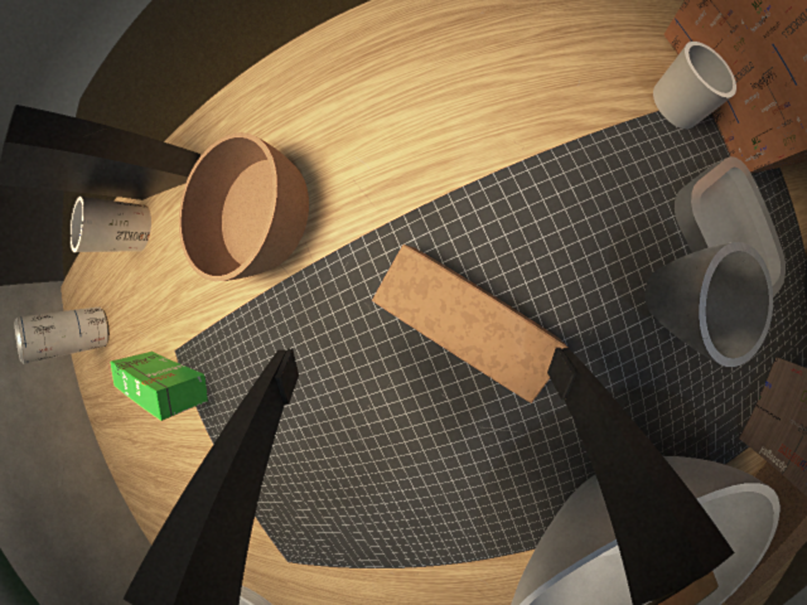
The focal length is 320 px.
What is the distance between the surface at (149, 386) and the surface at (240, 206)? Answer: Approximately 14.7 centimeters
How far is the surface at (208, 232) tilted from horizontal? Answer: Approximately 81°
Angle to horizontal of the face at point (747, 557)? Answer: Approximately 82°
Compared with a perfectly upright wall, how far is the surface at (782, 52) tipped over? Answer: Approximately 0°
